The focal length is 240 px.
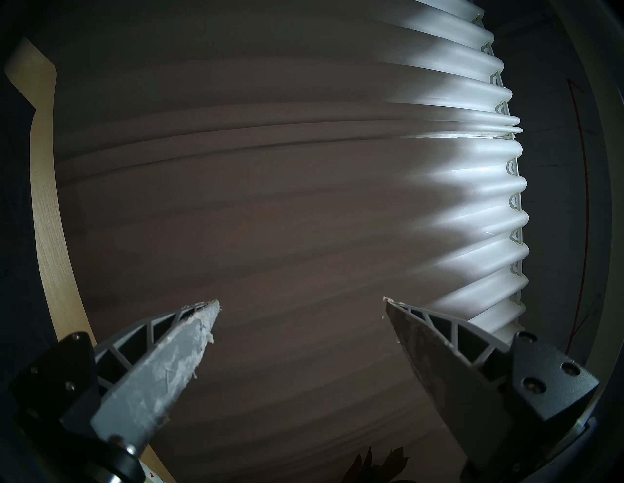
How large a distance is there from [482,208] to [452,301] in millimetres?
574

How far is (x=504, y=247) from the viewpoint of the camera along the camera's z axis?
1390mm

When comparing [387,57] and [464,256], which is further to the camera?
[464,256]

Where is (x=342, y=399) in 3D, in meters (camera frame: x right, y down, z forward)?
(0.170, 0.758, 1.054)

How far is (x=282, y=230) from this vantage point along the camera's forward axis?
925 millimetres

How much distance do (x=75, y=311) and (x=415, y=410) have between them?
161.7 cm

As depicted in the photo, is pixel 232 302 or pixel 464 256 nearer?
pixel 232 302

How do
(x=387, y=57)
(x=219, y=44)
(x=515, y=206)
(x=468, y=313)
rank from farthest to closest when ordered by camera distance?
(x=515, y=206) → (x=468, y=313) → (x=387, y=57) → (x=219, y=44)

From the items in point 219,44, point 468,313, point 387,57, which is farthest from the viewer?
point 468,313

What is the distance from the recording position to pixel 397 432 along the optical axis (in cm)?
121.1

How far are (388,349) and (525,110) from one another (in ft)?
5.748

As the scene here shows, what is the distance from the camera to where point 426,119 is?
3.427 feet

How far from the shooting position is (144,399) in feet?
0.201

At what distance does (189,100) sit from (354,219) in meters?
0.767

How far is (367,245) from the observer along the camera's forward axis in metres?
1.068

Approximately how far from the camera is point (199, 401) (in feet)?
2.848

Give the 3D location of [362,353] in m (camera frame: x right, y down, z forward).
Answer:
(0.258, 0.529, 1.067)

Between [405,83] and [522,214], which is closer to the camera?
[405,83]

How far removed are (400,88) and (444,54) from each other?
1.410 ft

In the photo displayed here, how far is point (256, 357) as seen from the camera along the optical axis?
2.986ft

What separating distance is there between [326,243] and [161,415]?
0.930 m

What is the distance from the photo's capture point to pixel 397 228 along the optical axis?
109.8 cm

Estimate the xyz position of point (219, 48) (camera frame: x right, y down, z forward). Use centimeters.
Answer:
(-31.4, -68.6, 74.5)
